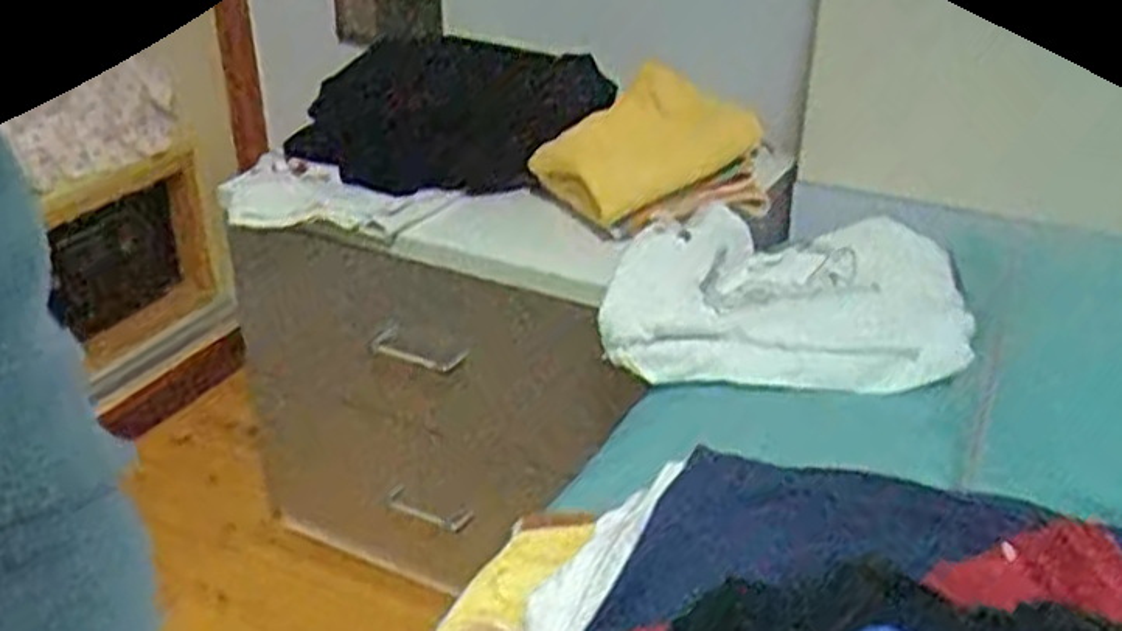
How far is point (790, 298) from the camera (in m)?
0.988
